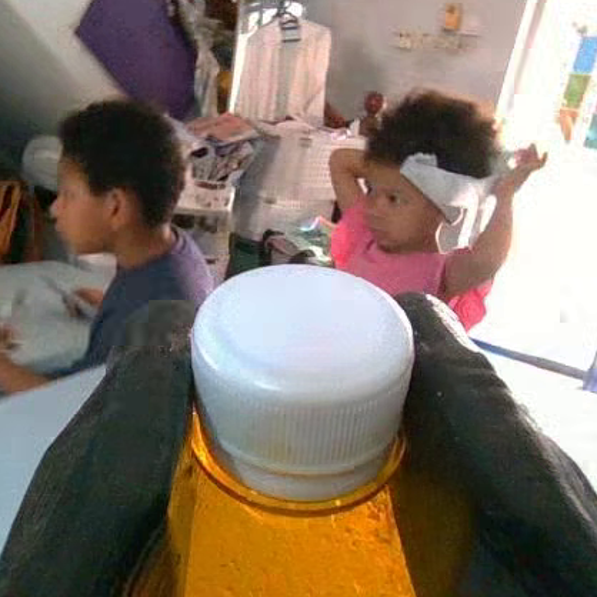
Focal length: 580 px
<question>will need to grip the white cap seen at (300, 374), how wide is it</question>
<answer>2.5 cm</answer>
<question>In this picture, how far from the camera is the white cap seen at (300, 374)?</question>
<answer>6.3 cm</answer>
